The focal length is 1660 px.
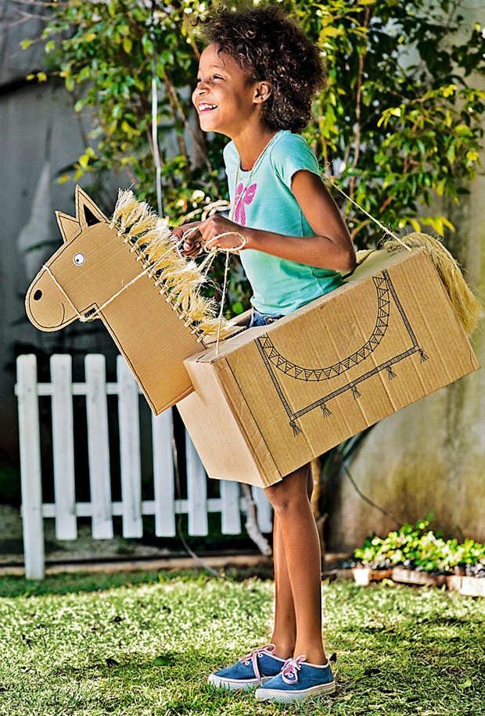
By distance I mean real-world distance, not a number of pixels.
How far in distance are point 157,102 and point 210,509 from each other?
6.19 feet

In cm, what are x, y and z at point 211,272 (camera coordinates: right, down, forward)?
(-13, -36, 700)

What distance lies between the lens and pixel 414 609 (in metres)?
5.84

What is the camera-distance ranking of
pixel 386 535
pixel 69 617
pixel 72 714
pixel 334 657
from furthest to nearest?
pixel 386 535 → pixel 69 617 → pixel 334 657 → pixel 72 714

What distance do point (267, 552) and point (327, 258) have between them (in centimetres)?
382

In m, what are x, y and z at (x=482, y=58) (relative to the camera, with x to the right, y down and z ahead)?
(0.94, -1.17, 6.50)

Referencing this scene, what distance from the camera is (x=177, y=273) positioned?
385 cm

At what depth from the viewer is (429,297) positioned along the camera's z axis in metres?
3.79

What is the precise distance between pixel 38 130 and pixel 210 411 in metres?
4.86

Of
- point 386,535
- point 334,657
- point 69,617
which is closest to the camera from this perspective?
point 334,657

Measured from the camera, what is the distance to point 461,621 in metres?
5.55

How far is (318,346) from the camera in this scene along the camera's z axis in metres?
3.65

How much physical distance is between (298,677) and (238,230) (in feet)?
3.69

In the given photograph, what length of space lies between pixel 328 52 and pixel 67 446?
2193mm

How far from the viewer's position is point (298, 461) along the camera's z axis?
3623 millimetres

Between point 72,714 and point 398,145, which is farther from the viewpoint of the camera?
point 398,145

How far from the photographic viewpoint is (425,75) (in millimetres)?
6937

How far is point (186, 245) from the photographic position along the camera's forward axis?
394cm

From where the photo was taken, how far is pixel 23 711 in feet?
13.2

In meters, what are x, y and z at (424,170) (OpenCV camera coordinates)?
(0.70, -0.72, 6.41)

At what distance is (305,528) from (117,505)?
3.58 m

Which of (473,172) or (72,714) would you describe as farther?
(473,172)

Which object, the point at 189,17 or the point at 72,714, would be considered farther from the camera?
the point at 189,17
